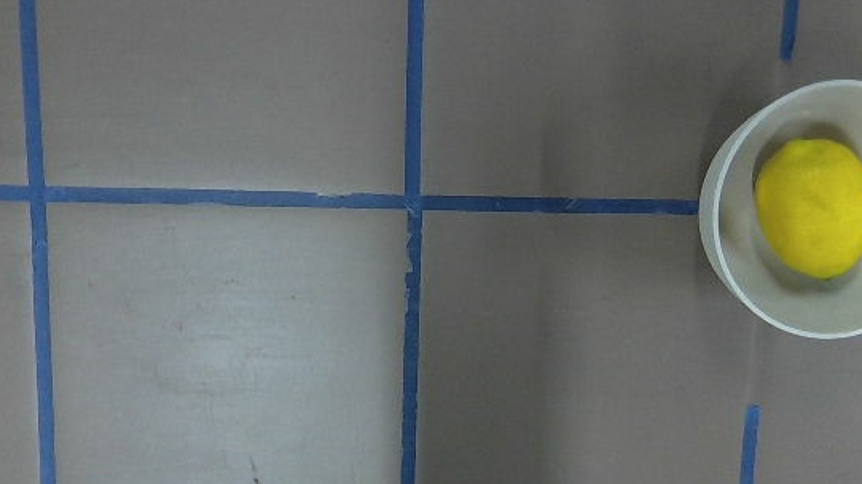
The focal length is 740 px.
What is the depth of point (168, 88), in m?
0.462
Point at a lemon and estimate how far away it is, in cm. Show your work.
Pixel: (816, 198)
Edge pixels: (815, 139), (815, 277)
Size in the image = 277 - 139 = 138 px
Real size ≈ 8.6 cm
Depth = focal length × real size / size in the image = 740 × 8.6 / 138 = 46.1 cm
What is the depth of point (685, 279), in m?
0.502
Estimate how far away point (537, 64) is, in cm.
47.4
